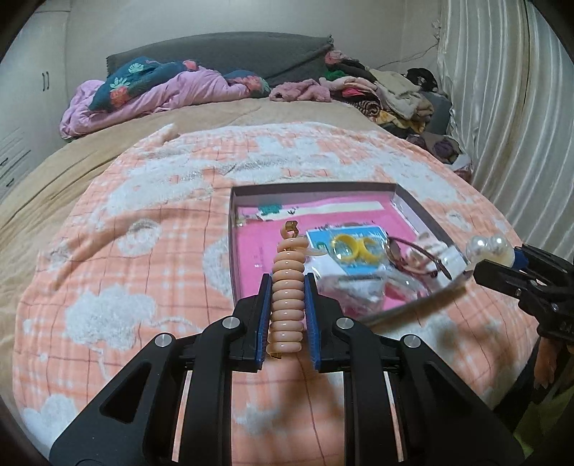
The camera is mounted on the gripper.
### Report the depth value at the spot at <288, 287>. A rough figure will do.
~108 mm.

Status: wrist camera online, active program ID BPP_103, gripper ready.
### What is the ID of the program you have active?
BPP_103

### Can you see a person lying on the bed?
No, nobody is there.

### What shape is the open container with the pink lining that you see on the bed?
Rectangular

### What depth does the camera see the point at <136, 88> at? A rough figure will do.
~893 mm.

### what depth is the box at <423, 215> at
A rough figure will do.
~320 mm.

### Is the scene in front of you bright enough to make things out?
Yes, the room is brightly and fairly evenly lit.

